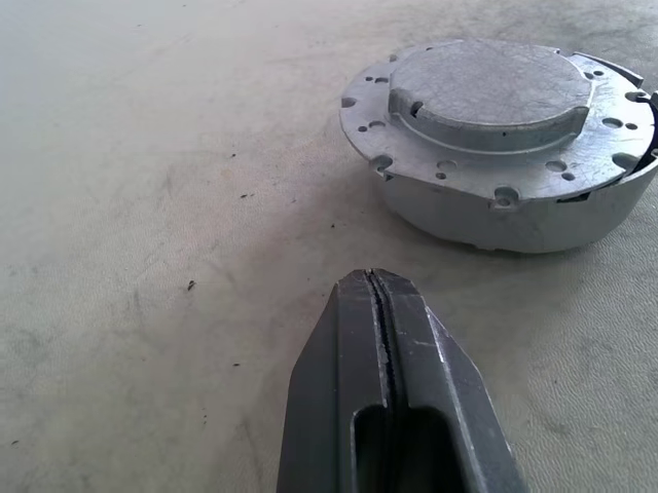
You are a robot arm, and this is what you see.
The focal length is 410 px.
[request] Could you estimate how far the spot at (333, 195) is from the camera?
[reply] 154 mm
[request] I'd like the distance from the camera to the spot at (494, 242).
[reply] 110 mm
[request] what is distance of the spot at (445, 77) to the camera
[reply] 118 mm
